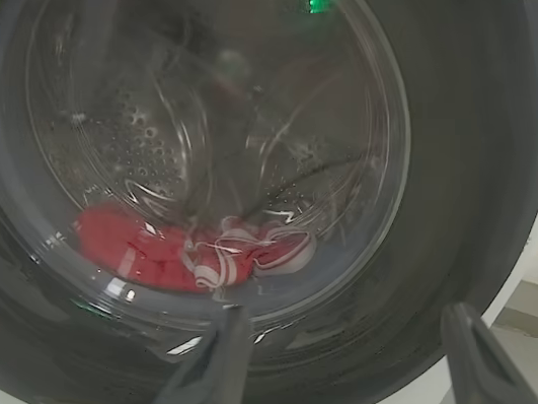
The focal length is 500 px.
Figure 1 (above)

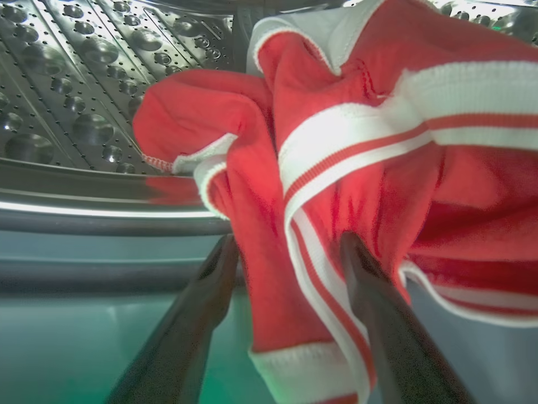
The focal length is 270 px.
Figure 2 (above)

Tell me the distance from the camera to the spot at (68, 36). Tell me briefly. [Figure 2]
23.7 cm.
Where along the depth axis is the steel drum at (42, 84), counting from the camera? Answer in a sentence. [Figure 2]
I'd estimate 22.0 cm.
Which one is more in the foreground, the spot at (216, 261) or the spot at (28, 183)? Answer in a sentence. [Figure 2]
The closer one is the spot at (216, 261).
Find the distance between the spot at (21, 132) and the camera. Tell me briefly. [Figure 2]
20.4 cm or so.
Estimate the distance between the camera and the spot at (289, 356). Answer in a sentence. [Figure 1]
The depth is 41.3 cm.
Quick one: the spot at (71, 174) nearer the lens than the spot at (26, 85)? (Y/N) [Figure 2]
Y.
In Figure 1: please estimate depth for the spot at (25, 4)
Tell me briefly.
Estimated at 36.9 cm.
